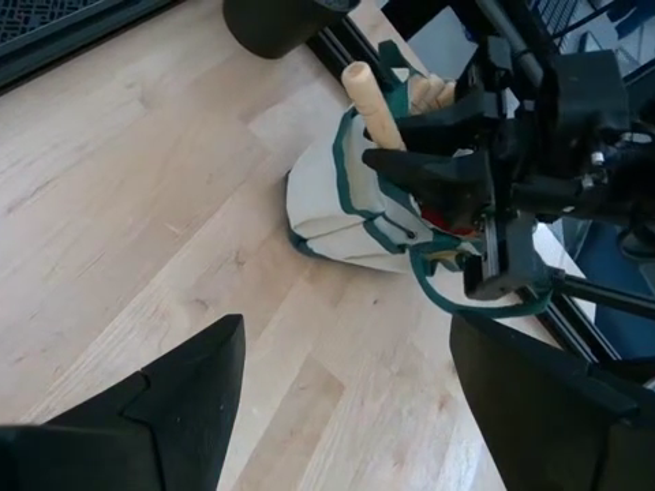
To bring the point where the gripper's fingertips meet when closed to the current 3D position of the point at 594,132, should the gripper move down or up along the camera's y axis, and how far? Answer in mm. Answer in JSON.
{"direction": "up", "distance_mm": 78}

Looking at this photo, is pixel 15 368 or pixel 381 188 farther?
pixel 381 188

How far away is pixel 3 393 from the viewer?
0.241 metres

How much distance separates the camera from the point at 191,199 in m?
0.353

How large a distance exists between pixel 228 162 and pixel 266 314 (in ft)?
0.449

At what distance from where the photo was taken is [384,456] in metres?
0.396

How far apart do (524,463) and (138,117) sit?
0.353 meters

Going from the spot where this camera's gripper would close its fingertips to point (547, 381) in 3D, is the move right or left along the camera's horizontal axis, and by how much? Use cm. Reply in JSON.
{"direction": "right", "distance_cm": 3.1}

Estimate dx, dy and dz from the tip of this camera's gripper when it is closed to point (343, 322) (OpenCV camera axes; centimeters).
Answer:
(1.0, 5.2, 30.3)

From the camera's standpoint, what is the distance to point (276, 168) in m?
0.418

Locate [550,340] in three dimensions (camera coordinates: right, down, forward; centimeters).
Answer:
(31.5, 13.4, 63.7)

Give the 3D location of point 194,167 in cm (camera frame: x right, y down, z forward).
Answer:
(-11.1, -6.6, 36.4)

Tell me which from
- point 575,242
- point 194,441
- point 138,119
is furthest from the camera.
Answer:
point 575,242

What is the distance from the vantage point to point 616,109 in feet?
0.752

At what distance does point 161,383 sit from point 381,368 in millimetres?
378

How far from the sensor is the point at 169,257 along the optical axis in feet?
1.076

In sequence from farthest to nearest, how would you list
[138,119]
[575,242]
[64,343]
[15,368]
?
[575,242] → [138,119] → [64,343] → [15,368]

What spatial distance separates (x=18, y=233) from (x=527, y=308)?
0.377m

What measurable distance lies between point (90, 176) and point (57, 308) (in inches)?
3.83

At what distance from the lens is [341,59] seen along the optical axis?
505mm

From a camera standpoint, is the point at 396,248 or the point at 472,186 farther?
the point at 396,248

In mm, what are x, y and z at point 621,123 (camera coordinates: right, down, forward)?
(147, -61, 227)

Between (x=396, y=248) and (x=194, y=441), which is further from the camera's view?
(x=396, y=248)

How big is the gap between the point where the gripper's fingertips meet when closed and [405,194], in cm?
21.0

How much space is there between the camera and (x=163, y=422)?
5.9cm

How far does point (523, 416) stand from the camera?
79mm

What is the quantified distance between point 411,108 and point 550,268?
36.3 centimetres
